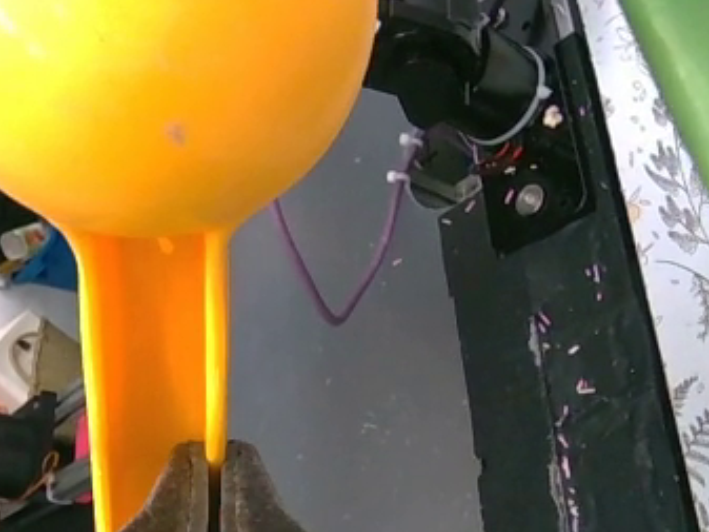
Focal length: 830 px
please estimate depth for point x=373, y=360
(Unit: cm)
~61.3 cm

Give the depth of point x=699, y=440 relative to the camera. (Unit: cm)
~41.6 cm

Please tell me the depth of point x=95, y=22 as seen from the camera. (Unit: cm)
~8.4 cm

Report the depth value at point x=419, y=91. (Unit: cm)
~49.9 cm

Quick one: depth of point x=606, y=310 (cm)?
~48.0 cm

Compare point x=22, y=274 with point x=139, y=194: which one is closer to the camera?
point x=139, y=194

How distant is point x=606, y=310 from point x=95, y=22 (cm)?
~43.2 cm

How far off is point x=373, y=360 from point x=419, y=91 (cm)?
~20.6 cm

